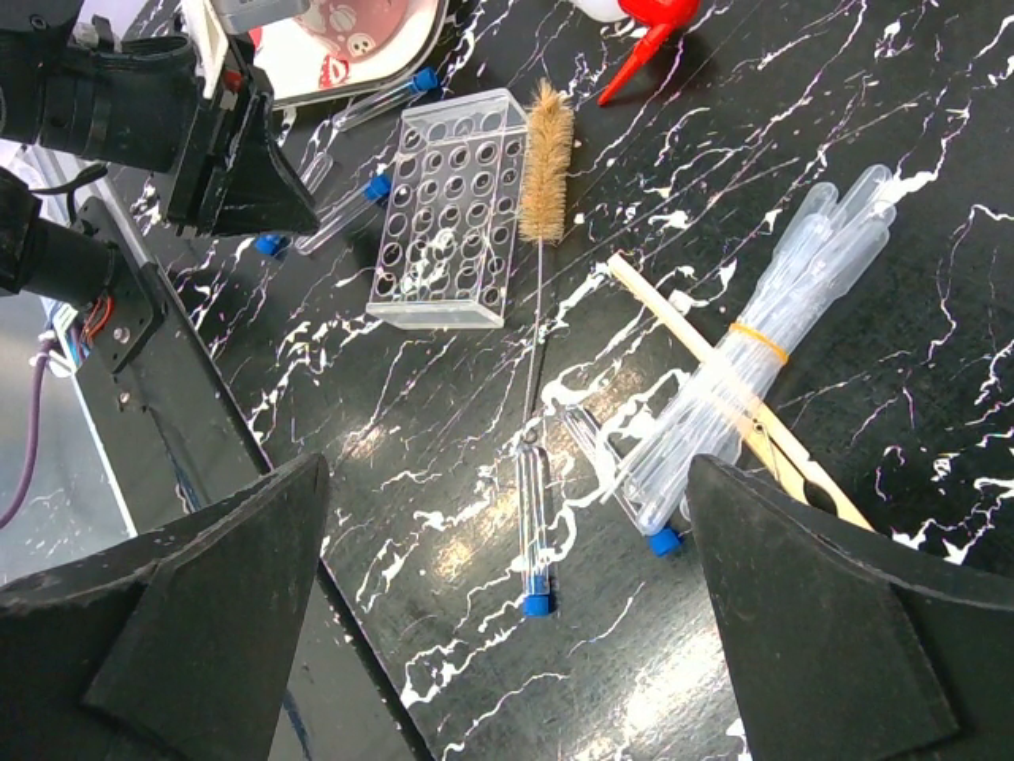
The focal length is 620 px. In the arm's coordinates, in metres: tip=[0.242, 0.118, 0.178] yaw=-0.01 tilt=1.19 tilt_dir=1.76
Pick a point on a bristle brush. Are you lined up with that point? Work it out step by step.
Bristle brush: pixel (550, 119)
Going straight down, the gripper lands at: (643, 508)
Error right in the picture ≈ -0.043 m
Error up in the picture ≈ 0.220 m
Picture right, in the arm's axes = (cos(yaw), sin(yaw)) = (cos(-0.01), sin(-0.01)) = (1.000, -0.010)
Picture up, in the arm's axes = (-sin(yaw), cos(yaw)) = (0.010, 1.000)
Move = error right · picture right + error up · picture up = -0.043 · (1.000, -0.010) + 0.220 · (0.010, 1.000) = (-0.041, 0.220) m
Target = tip + move = (0.242, 0.118) + (-0.041, 0.220) = (0.201, 0.338) m
Length of the move = √((-0.041)² + 0.220²) = 0.224 m
Lined up (within 0.02 m)? 0.224 ≥ 0.02, so no
